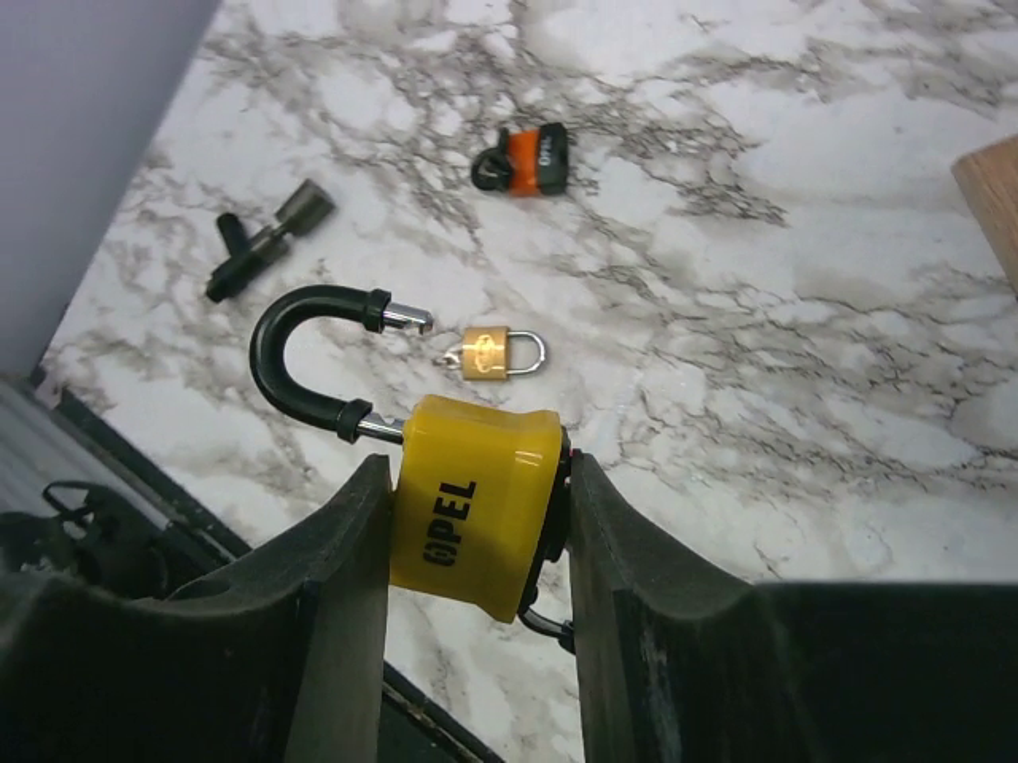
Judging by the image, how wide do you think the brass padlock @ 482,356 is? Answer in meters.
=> 0.035 meters
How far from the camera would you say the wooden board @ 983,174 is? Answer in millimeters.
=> 336 millimeters
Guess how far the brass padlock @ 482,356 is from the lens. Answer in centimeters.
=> 42.0 centimeters
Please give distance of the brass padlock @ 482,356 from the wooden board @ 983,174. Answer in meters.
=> 0.305 meters
